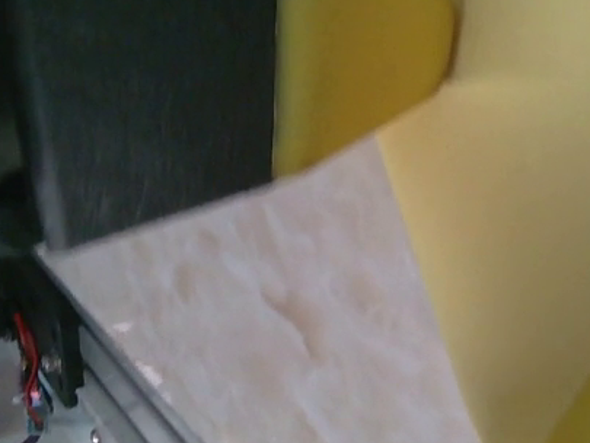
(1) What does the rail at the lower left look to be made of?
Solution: Metal, probably aluminium
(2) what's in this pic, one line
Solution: A blurry close-up of a pale marbled surface next to a dark panel and yellow surfaces, with some metal framing and wiring at the lower left.
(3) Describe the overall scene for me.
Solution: A pale, marbled flat surface fills the lower middle, with a dark panel and a yellow piece standing behind it and a larger pale yellow surface on the right. At the lower left there's a metal rail, a black bracket and some red wiring. The view is fairly blurry.
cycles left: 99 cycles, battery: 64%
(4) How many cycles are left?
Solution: 99 cycles
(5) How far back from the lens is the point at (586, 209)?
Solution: 3.4 inches
